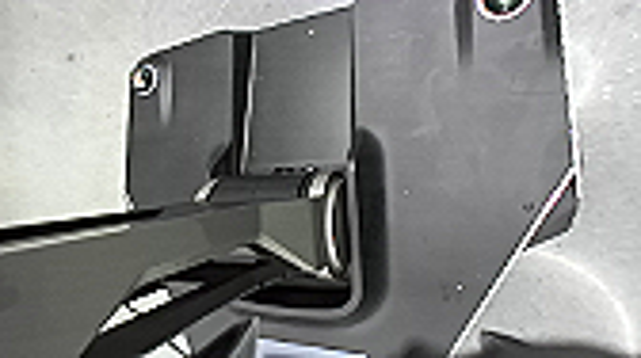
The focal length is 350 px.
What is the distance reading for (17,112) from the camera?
3.897 ft

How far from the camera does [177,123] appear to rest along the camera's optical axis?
1.839ft

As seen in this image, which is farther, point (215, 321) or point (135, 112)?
point (135, 112)

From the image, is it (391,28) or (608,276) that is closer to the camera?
(391,28)

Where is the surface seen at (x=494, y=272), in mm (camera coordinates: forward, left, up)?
(351, -178, -95)

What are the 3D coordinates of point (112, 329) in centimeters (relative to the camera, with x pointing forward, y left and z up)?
(19.6, 11.8, -8.6)

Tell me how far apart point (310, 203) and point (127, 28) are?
945 mm

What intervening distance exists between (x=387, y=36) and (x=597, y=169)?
0.44 metres

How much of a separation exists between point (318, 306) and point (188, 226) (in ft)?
0.78

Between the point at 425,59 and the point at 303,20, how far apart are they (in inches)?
9.02

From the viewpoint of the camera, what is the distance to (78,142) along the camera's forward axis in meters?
1.08

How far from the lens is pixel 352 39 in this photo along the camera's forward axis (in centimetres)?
44.7

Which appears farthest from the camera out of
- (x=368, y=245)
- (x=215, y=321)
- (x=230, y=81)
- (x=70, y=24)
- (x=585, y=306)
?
(x=70, y=24)

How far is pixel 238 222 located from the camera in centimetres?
24.5

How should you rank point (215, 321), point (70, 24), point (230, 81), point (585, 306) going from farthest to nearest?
point (70, 24)
point (585, 306)
point (230, 81)
point (215, 321)

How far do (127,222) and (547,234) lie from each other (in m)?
0.41

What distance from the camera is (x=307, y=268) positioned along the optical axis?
328 mm

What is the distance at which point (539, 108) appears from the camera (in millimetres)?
354

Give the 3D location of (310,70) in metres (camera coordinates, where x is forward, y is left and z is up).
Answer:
(0.513, 0.013, 0.163)

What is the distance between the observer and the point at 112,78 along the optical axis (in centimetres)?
100.2

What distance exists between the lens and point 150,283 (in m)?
0.27

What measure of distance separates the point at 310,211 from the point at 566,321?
0.55m

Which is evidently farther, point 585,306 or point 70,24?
point 70,24
